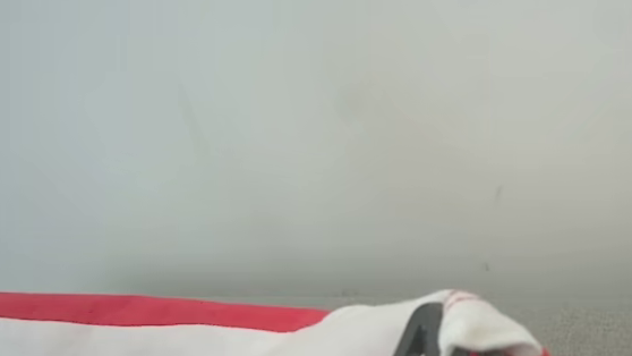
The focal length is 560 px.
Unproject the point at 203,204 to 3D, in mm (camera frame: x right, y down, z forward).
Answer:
(-115, 31, 646)

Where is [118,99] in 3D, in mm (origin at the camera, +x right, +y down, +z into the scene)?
(-175, -67, 607)

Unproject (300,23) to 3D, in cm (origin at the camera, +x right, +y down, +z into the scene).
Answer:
(-0.8, -11.5, 47.8)

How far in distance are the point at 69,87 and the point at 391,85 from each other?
1.053 feet

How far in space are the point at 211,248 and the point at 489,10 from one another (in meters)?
0.416

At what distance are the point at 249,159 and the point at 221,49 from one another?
104 millimetres

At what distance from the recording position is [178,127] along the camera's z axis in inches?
23.48

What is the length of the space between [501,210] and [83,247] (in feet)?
1.761

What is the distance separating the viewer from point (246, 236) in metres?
0.648

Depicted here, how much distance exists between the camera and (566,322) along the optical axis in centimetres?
33.6

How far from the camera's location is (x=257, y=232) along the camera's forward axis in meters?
0.638

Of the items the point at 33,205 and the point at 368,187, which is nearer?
the point at 368,187

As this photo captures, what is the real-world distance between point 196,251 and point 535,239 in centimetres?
39.3

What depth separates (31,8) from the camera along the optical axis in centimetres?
58.7

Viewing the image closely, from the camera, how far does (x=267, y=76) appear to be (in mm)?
518

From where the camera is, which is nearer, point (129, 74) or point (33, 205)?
point (129, 74)

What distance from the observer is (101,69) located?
59.5 cm

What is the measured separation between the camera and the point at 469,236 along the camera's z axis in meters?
0.519

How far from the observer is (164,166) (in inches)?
24.98

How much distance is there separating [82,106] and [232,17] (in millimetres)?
212

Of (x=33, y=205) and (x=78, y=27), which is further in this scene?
(x=33, y=205)
